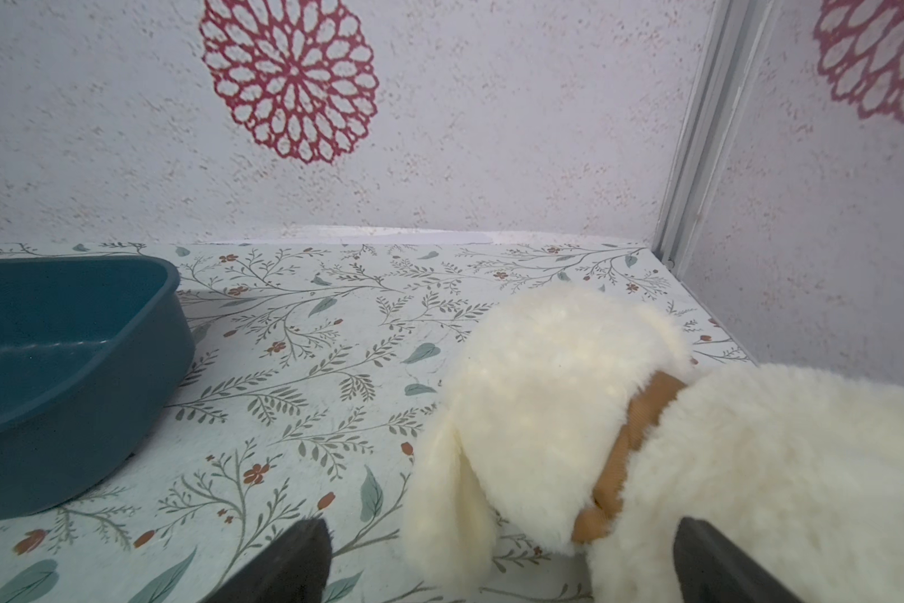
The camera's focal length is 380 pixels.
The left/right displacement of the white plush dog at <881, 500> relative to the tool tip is 3.9 inches right.
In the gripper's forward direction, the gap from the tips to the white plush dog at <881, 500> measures 0.3 inches.
